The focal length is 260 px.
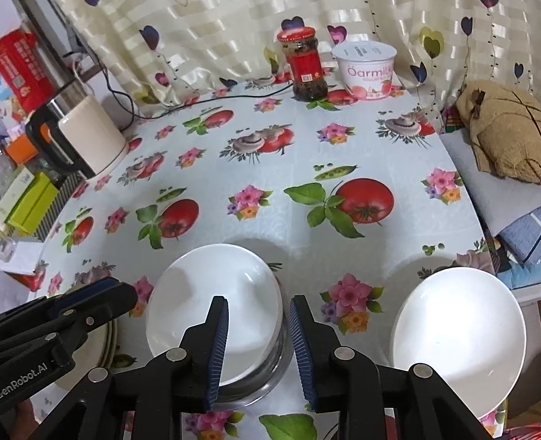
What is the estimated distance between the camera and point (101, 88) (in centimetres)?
57.2

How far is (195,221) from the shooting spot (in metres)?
0.338

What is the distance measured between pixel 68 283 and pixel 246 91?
53.4 cm

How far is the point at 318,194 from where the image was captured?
12.08 inches

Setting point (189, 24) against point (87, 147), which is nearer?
point (189, 24)

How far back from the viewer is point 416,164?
29.6 cm

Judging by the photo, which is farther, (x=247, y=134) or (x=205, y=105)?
(x=205, y=105)

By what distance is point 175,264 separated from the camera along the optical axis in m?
0.208

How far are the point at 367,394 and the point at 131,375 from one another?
0.234 feet

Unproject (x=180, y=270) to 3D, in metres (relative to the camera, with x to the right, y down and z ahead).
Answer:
(-0.075, 0.042, 0.208)

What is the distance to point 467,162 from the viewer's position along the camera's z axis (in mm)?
451

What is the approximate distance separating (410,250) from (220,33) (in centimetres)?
54.2

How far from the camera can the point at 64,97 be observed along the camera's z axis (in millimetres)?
388

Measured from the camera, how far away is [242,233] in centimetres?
30.3

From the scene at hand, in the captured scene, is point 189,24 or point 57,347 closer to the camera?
point 57,347

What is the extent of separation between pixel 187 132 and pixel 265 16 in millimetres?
296

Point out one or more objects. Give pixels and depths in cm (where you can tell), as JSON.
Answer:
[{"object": "metal bowl", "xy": [270, 376]}, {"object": "white bowl", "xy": [189, 294], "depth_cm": 20.6}]

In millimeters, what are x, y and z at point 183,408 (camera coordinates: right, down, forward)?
(-25, 55, 59)
